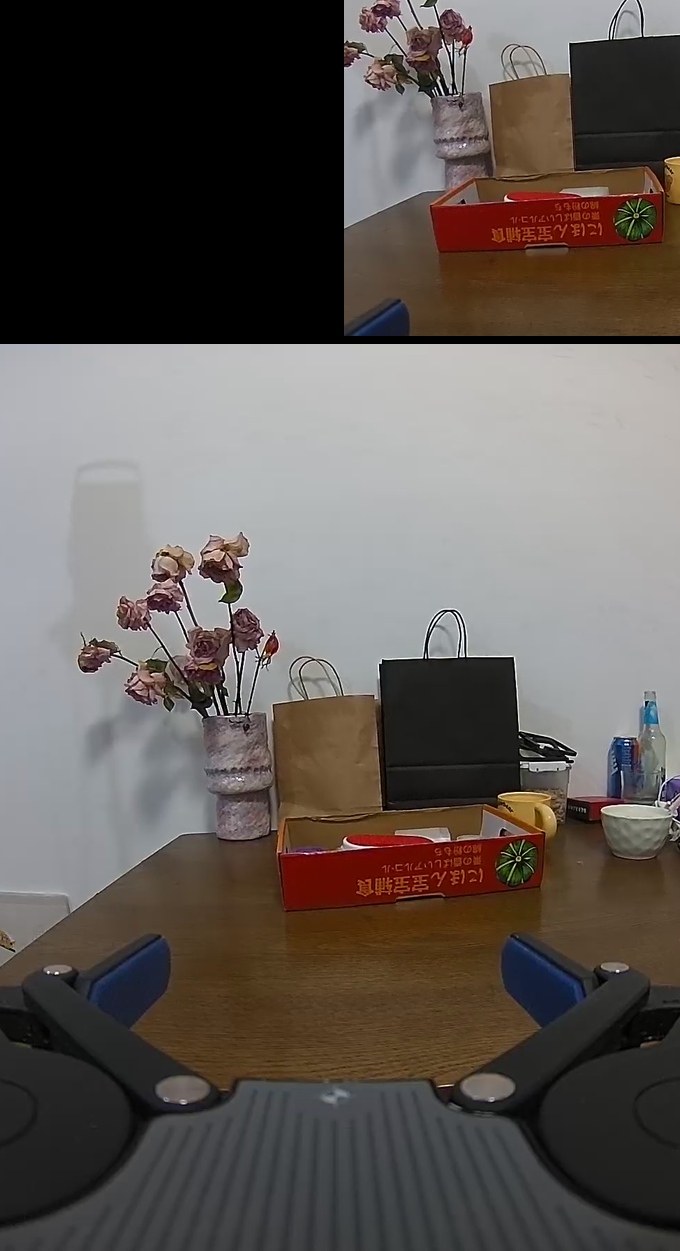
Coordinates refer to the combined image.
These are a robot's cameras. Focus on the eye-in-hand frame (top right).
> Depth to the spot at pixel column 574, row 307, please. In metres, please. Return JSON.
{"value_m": 0.420}
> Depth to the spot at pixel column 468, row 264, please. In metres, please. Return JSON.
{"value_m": 0.579}
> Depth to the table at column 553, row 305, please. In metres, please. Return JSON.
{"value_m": 0.430}
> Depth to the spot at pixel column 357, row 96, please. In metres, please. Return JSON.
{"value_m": 1.237}
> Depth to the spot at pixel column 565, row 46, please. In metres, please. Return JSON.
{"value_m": 1.021}
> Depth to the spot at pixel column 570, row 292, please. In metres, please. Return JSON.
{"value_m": 0.456}
